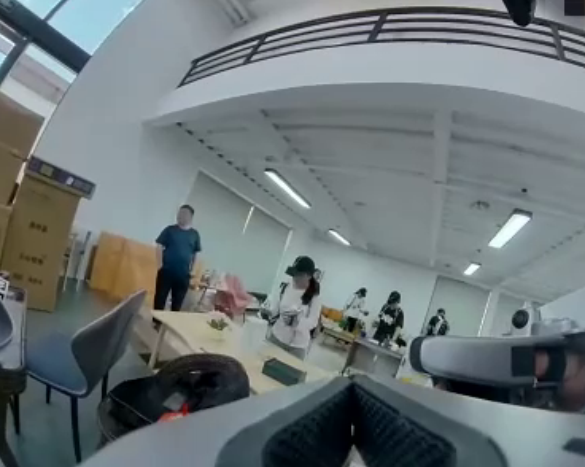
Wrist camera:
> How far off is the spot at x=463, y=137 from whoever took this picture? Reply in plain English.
In camera coordinates, the spot at x=463, y=137 has a depth of 1.61 m.
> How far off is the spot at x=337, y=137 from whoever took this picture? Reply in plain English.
In camera coordinates, the spot at x=337, y=137 has a depth of 2.51 m.
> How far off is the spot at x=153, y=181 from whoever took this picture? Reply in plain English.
In camera coordinates, the spot at x=153, y=181 has a depth of 3.60 m.
